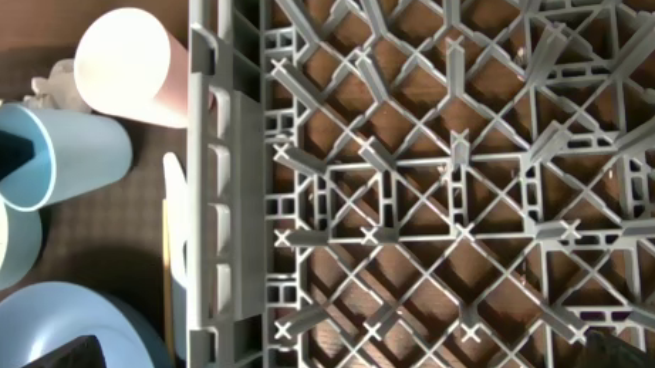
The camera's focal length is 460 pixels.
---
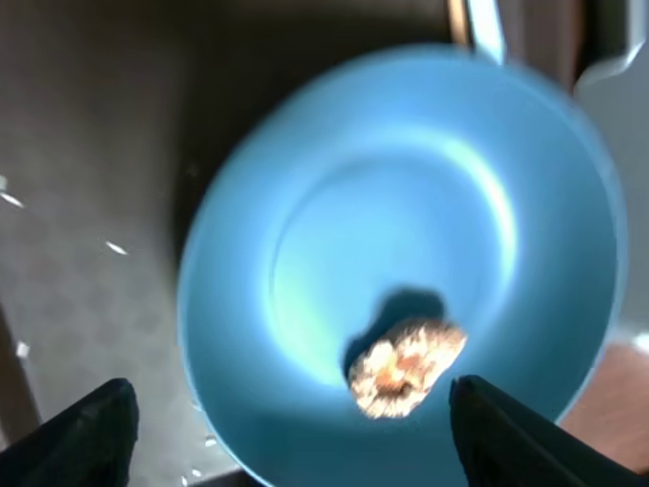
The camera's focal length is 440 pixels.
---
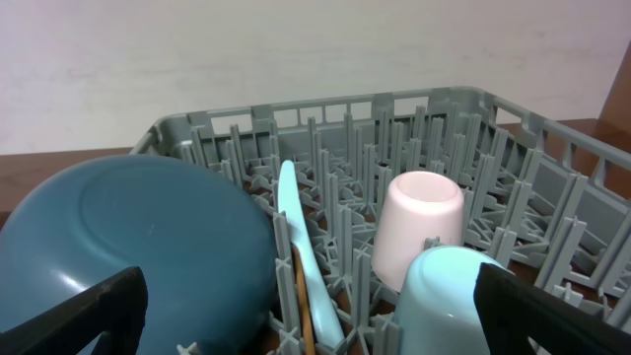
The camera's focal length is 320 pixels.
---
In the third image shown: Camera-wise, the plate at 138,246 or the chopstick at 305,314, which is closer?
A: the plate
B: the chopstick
A: the plate
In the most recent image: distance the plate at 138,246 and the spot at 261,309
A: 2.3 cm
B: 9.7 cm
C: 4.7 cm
B: 9.7 cm
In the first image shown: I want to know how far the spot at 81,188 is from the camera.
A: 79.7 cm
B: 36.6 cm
B: 36.6 cm
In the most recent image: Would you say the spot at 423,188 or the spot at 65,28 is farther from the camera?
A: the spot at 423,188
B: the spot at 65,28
B: the spot at 65,28
